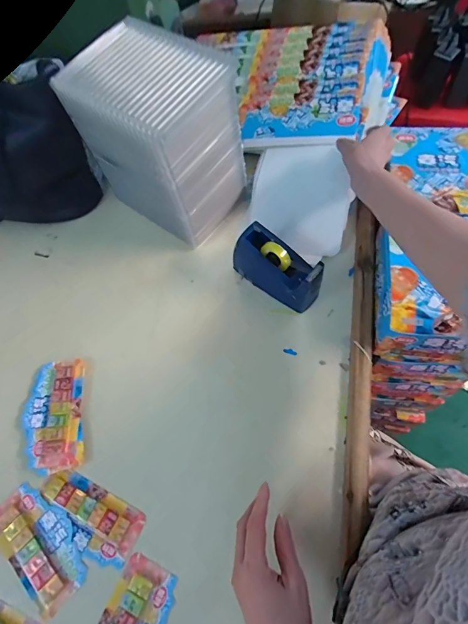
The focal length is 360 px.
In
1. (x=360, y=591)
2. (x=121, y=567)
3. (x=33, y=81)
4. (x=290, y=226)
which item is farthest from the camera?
(x=290, y=226)

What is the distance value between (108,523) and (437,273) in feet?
1.610

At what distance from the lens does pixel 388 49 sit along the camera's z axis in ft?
2.205

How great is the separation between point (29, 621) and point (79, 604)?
58 millimetres

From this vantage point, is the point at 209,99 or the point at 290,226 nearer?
the point at 209,99

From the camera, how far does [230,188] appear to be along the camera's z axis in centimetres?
60.8

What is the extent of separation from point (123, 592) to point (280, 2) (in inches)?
49.38

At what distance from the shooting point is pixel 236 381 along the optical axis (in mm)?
576

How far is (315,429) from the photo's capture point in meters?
0.498

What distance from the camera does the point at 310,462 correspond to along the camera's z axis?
0.480 m

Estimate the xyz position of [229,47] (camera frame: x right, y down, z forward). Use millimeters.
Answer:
(-8, -522, 711)

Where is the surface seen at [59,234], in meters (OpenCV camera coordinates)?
(-0.319, -0.141, 0.658)

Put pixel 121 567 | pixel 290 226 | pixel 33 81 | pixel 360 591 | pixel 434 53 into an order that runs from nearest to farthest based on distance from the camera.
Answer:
pixel 360 591, pixel 121 567, pixel 33 81, pixel 290 226, pixel 434 53

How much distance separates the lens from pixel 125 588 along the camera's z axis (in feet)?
1.359

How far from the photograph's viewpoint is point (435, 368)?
1.769ft

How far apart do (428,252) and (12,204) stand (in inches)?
24.31

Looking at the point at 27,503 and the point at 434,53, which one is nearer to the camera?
the point at 27,503

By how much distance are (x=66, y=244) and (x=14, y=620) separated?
53.3 centimetres

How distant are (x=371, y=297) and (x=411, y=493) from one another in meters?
0.266

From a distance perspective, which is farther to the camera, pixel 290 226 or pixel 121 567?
pixel 290 226

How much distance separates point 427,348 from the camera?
484 mm

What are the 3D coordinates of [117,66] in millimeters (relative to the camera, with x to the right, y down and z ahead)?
(-155, -326, 478)

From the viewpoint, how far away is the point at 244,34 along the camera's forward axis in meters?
0.703
